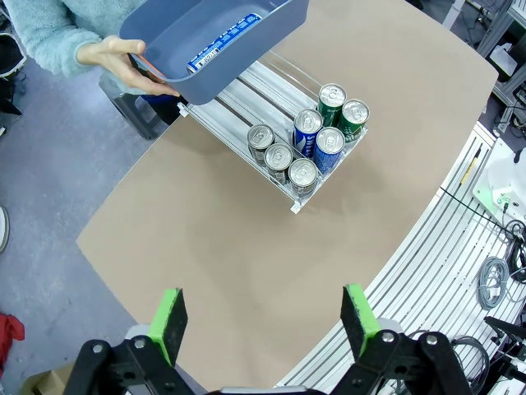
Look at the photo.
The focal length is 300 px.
open gripper how much for the proffered blue-and-white can at (309,119)? Reply in plain English. Answer: The span of the proffered blue-and-white can at (309,119) from edge to edge is 3.8 cm.
How far back from the lens is the proffered blue-and-white can at (309,119)? Reply in plain English. Answer: The estimated depth of the proffered blue-and-white can at (309,119) from the camera is 51.6 cm.
